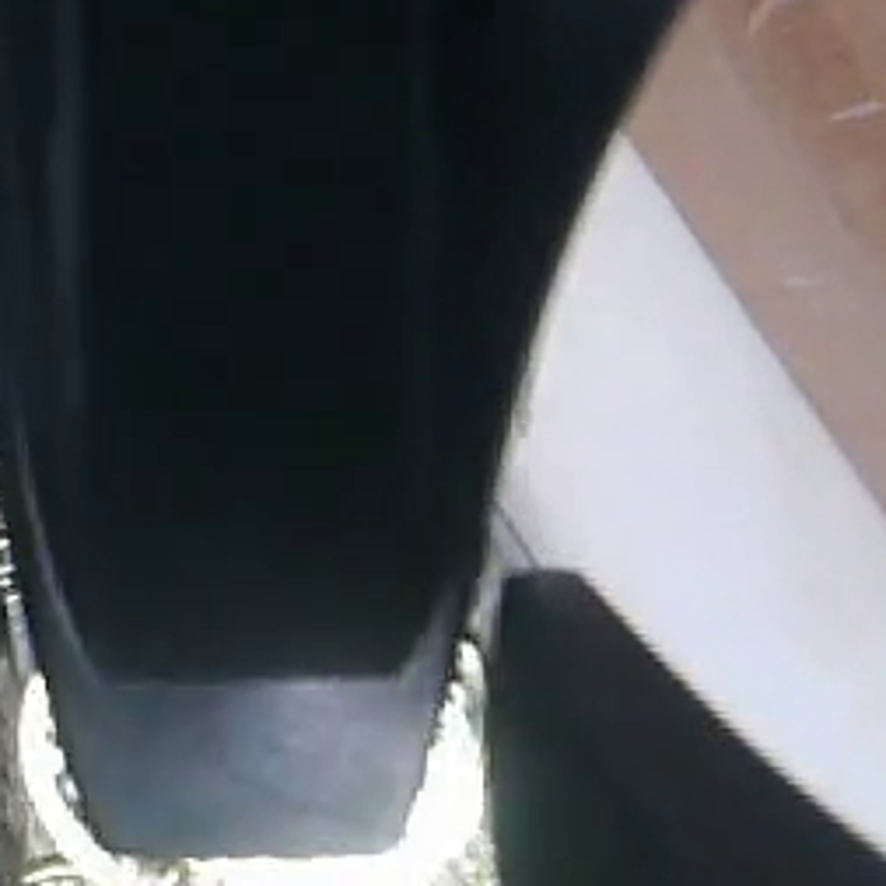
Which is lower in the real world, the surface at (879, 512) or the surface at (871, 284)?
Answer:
The surface at (879, 512).
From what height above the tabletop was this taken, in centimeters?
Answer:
28.4 cm.
